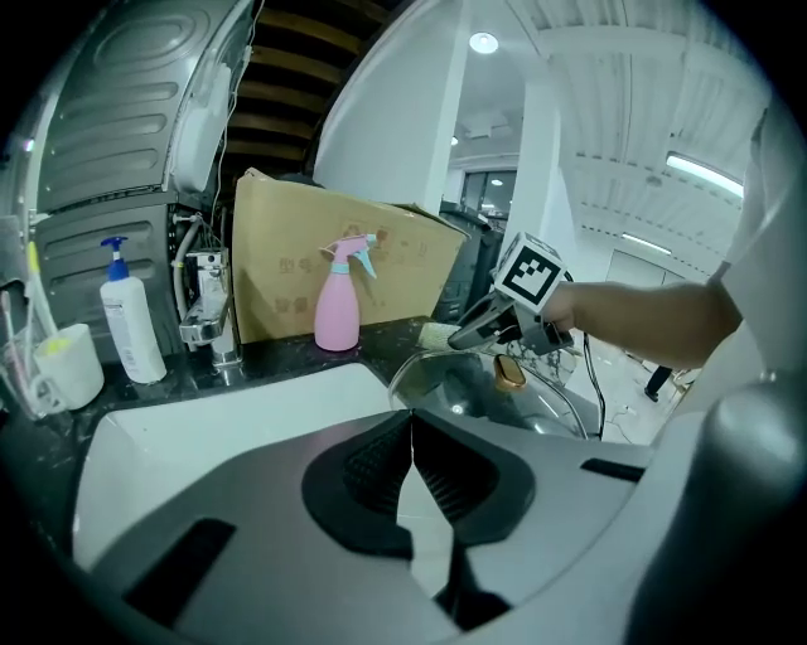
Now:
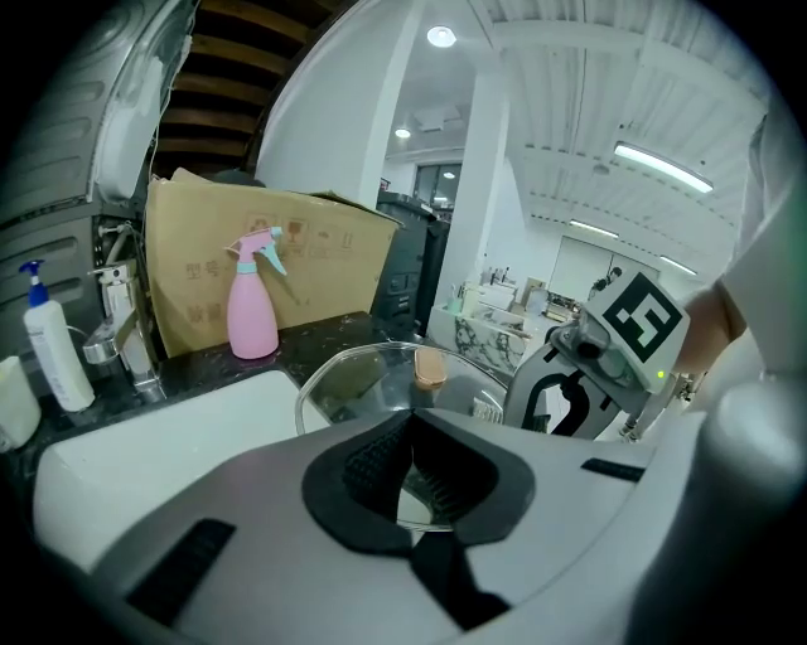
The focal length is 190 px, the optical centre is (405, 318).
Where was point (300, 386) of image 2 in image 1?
[387, 380]
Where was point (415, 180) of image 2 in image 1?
[463, 187]
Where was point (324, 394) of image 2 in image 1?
[409, 389]
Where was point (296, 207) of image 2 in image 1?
[385, 216]
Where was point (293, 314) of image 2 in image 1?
[369, 313]
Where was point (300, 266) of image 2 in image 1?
[382, 270]
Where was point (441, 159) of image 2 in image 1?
[489, 166]
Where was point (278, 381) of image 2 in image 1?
[359, 373]
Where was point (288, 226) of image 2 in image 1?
[376, 233]
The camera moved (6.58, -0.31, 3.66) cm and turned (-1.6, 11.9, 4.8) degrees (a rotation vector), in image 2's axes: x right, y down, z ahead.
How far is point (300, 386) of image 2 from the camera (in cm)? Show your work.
Same point in image 1: (387, 380)
Lens distortion: too large to triangulate
Depth ≈ 24.3 cm
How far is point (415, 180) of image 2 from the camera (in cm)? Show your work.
Same point in image 1: (463, 187)
Lens distortion: too large to triangulate
Depth ≈ 533.1 cm
